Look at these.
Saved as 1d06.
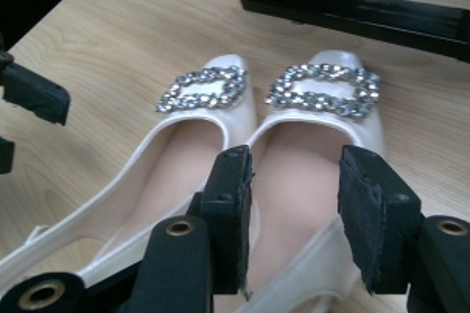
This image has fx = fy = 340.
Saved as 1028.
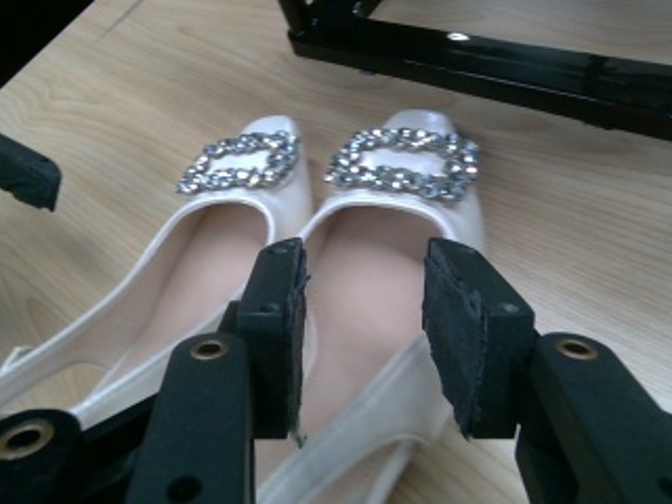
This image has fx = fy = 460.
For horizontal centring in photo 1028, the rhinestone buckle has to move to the left.
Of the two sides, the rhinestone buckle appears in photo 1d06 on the right.
